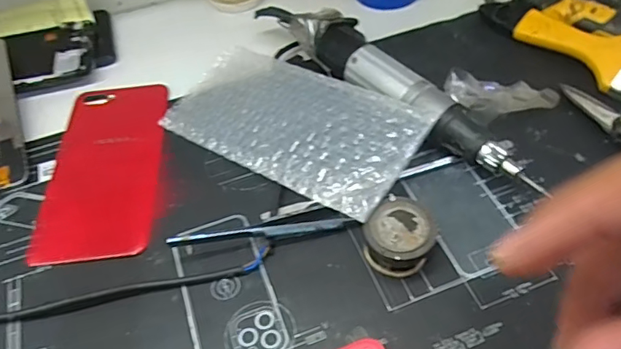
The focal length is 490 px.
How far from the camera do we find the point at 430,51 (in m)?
0.389

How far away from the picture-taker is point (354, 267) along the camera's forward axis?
276mm

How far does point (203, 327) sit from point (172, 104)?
0.570 feet

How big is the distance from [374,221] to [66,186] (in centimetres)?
20.6

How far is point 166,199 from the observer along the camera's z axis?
12.39 inches

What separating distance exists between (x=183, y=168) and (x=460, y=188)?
18.0 cm

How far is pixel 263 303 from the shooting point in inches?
10.50

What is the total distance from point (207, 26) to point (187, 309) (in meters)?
0.263

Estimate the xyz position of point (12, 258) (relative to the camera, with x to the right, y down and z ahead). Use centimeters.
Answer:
(-17.9, 5.1, 29.4)

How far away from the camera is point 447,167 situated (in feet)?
1.037

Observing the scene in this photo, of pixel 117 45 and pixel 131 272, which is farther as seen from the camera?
pixel 117 45

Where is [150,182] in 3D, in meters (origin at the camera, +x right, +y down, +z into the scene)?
(-0.105, 0.005, 0.322)

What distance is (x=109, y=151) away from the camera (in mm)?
340

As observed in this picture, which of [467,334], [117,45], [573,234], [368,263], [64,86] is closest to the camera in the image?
[573,234]

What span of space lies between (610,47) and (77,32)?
406 mm

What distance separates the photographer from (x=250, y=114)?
32.8 cm

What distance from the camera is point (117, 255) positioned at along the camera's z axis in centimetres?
29.0

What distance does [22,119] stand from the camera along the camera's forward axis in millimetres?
357

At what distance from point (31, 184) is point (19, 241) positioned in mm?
44

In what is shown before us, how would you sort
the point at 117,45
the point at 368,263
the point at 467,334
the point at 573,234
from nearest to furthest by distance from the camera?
the point at 573,234 < the point at 467,334 < the point at 368,263 < the point at 117,45

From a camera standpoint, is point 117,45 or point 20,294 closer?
point 20,294

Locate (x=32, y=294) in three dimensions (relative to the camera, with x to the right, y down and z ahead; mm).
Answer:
(-159, 69, 279)
